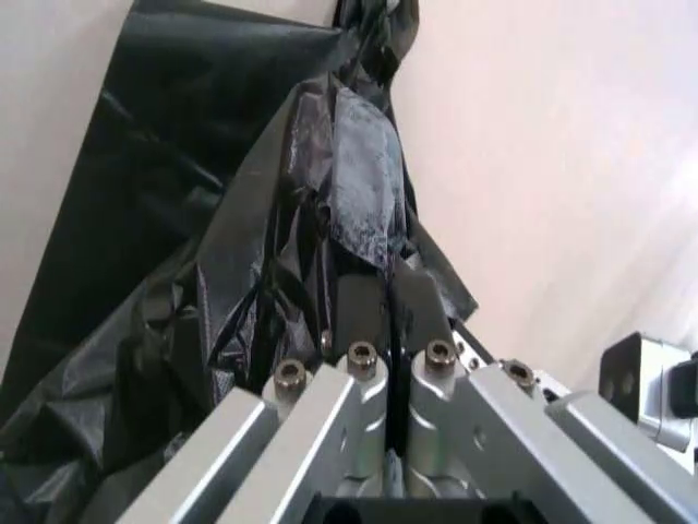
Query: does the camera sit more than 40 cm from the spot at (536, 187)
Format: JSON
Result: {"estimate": true}
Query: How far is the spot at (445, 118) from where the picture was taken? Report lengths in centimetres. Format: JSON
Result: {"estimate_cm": 37.8}
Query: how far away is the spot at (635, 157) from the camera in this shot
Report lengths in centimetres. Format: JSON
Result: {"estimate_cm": 66.6}
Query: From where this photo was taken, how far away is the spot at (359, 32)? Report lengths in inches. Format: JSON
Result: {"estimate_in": 9.3}
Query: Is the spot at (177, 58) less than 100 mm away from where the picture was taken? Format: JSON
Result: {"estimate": false}
